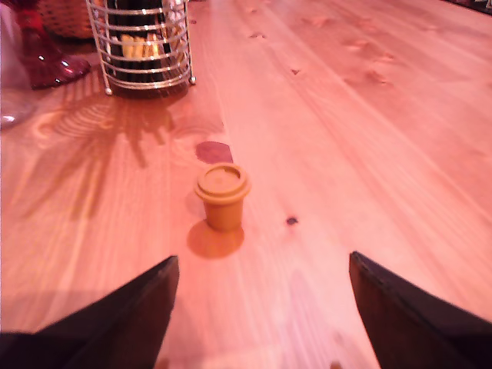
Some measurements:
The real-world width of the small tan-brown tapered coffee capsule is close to one inch.
